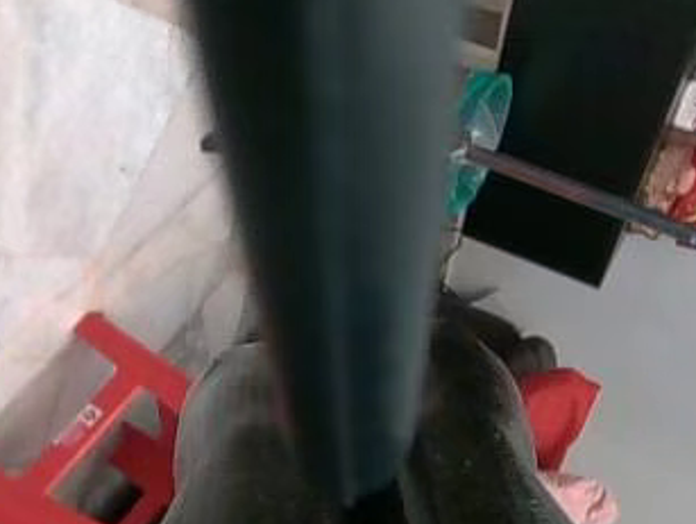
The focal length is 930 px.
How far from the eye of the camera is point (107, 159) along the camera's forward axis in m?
1.17

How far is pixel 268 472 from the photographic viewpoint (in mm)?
65

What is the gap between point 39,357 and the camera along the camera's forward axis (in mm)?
1157

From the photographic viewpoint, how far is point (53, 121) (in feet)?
3.44

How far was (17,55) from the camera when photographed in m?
0.97
